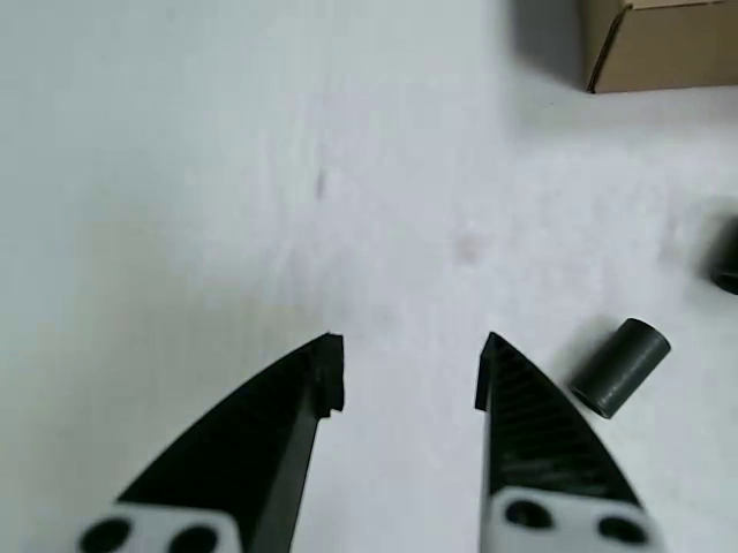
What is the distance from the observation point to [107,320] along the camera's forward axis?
0.770 feet

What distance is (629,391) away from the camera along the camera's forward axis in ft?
0.597

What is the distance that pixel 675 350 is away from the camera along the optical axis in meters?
0.194

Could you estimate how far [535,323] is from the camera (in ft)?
0.672

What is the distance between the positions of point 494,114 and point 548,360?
0.110 metres

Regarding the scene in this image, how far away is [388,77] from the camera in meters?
0.246

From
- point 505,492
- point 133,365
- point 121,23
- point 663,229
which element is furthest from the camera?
point 121,23

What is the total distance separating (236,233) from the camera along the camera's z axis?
0.236 meters

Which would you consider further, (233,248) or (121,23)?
(121,23)

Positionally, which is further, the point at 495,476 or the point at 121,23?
the point at 121,23

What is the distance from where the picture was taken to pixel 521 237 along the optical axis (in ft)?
0.705

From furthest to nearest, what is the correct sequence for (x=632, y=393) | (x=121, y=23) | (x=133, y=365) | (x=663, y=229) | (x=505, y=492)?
1. (x=121, y=23)
2. (x=133, y=365)
3. (x=663, y=229)
4. (x=632, y=393)
5. (x=505, y=492)

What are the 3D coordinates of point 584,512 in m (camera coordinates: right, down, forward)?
(0.031, 0.034, 0.077)

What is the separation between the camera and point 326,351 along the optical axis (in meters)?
0.126

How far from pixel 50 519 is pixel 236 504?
0.611ft

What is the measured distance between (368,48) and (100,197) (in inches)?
5.82

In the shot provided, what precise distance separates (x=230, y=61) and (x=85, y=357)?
15.8cm

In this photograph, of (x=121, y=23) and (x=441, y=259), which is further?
(x=121, y=23)

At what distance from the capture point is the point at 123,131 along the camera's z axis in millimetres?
261

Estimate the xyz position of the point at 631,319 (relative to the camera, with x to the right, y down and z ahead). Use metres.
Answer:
(0.096, 0.016, 0.192)

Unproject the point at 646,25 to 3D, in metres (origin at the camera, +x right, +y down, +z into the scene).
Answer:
(0.099, -0.090, 0.186)

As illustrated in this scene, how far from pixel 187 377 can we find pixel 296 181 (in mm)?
98

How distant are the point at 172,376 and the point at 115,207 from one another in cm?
8.8
